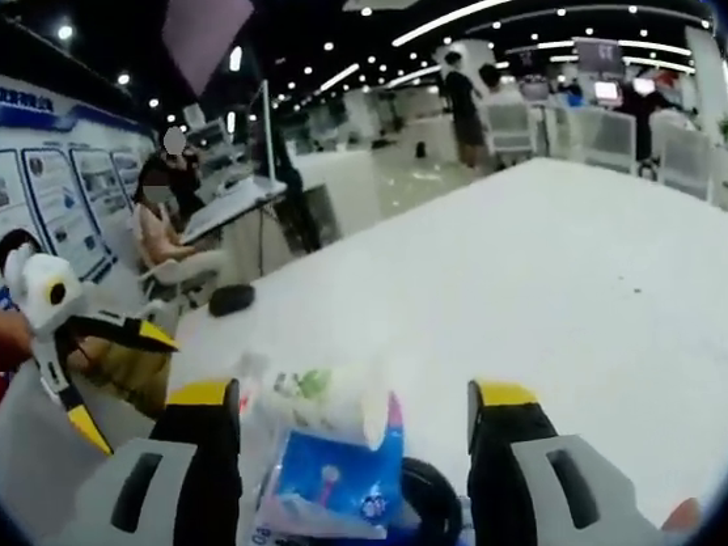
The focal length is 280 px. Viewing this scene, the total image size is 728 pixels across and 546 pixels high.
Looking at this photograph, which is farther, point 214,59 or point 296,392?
point 214,59

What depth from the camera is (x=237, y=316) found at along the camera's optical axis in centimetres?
43.5

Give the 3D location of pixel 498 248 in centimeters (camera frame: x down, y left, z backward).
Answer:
(-3.8, -21.4, -40.7)

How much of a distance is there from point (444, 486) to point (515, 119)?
2701 mm

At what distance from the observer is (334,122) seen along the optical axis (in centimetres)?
465.8

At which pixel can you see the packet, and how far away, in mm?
(325, 478), 156 mm

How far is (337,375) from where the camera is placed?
6.62 inches

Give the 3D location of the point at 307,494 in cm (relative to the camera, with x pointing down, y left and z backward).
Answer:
(15.6, 3.7, -14.6)

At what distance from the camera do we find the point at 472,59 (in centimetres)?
380.2

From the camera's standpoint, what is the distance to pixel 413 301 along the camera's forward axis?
1.175 feet

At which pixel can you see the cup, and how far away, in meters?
(318,405), 0.158 meters

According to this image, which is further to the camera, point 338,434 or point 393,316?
point 393,316

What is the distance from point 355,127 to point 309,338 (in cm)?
528.8

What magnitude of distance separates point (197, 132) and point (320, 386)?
4948 mm

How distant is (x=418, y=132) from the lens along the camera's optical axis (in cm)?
448.4

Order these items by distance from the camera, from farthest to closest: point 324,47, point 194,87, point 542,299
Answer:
point 324,47
point 194,87
point 542,299

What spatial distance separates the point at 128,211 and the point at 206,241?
1.974 meters

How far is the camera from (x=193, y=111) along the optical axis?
333.9 centimetres

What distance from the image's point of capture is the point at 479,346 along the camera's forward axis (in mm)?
265
